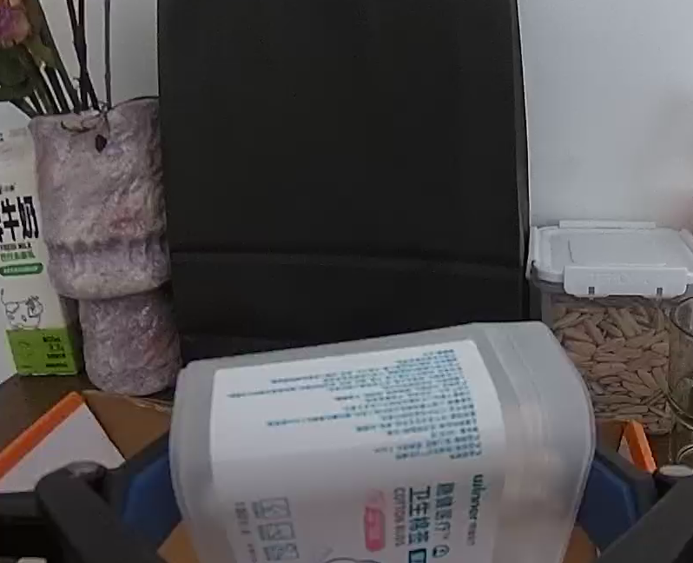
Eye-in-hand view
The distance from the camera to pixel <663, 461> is 14.5in.
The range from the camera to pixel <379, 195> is 15.8in.
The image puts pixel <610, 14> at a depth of 16.4in.
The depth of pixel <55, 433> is 13.7in.
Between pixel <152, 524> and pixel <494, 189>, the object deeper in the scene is pixel <494, 189>.
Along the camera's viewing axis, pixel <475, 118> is 14.2in out.
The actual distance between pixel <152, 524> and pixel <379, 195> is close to 12.4in.
